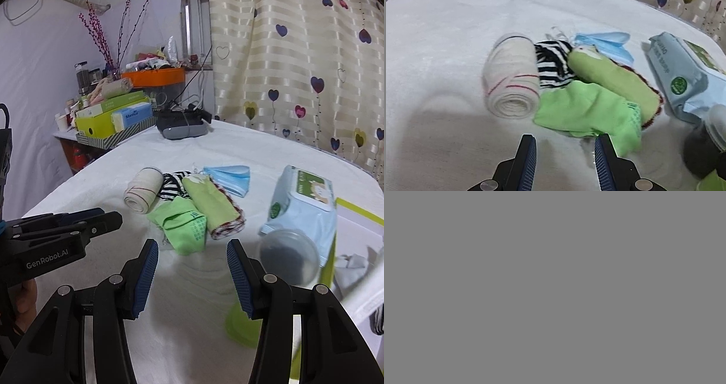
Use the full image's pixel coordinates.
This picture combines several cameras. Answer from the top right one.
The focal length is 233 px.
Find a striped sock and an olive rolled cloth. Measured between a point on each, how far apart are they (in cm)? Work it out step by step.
Striped sock: pixel (553, 66), depth ≈ 24.8 cm
Olive rolled cloth: pixel (617, 85), depth ≈ 22.6 cm
Offset in the image plane ≈ 6.7 cm
Depth offset = 24.8 - 22.6 = 2.2 cm
Total distance = √(offset in the image plane² + depth offset²) = √(6.7² + 2.2²) = 7.1 cm
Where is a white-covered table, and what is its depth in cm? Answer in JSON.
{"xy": [413, 58], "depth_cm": 21.4}
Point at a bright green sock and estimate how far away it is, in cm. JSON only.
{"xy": [591, 111], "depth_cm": 19.3}
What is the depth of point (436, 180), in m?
0.140
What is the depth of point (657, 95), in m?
0.239
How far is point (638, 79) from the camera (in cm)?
24.3
